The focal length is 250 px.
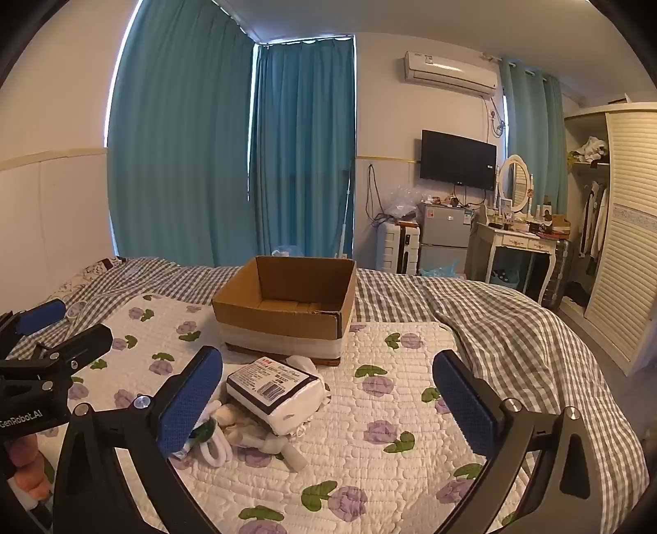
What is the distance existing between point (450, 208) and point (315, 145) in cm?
124.5

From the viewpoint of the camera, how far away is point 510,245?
5.207 feet

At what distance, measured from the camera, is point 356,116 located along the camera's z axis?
1.86 m

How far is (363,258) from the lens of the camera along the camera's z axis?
89.24 inches

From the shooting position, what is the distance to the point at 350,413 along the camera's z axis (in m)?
0.31

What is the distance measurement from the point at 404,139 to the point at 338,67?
93.1 centimetres

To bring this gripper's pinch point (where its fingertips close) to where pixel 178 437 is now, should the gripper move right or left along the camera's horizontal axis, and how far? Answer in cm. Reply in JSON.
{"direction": "left", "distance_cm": 5.3}

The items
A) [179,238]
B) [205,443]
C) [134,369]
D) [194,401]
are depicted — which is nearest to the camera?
[194,401]

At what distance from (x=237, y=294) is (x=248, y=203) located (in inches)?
72.73

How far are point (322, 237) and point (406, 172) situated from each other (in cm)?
94.7

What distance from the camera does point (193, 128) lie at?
3.868 feet

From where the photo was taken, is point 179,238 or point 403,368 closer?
point 403,368

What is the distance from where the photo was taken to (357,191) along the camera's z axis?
207.8cm

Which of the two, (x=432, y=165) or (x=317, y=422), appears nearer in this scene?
(x=317, y=422)

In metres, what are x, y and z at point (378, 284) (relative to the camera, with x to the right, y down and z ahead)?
(0.130, 0.023, 0.639)

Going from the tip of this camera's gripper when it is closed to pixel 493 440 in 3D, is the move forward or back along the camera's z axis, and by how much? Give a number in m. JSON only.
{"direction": "back", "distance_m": 0.077}

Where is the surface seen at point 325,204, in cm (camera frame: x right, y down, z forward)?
(-1.5, -62.6, 219.8)

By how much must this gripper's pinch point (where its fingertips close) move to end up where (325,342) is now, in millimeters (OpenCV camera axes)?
(-4, 64, 240)

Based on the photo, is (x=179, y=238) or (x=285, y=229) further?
(x=285, y=229)

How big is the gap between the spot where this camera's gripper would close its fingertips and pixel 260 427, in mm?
211

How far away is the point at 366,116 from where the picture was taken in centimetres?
184.0

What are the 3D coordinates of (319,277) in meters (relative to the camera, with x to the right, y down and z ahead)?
(-0.017, 0.005, 0.526)

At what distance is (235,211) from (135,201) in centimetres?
100.3

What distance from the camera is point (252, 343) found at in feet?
1.30

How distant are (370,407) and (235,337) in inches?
9.59

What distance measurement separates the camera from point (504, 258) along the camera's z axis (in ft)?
6.25

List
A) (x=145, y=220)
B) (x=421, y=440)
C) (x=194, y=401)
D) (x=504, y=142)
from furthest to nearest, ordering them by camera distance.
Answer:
(x=504, y=142)
(x=145, y=220)
(x=421, y=440)
(x=194, y=401)
